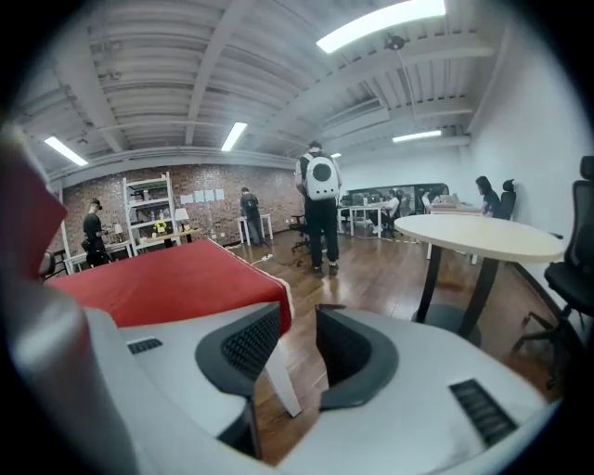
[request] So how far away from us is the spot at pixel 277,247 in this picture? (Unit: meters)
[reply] around 3.25 meters
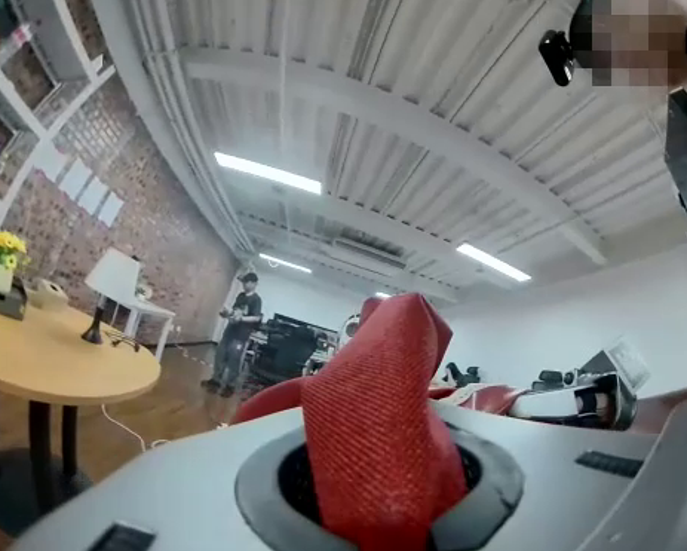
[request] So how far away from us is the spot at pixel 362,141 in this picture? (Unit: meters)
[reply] around 2.12 meters
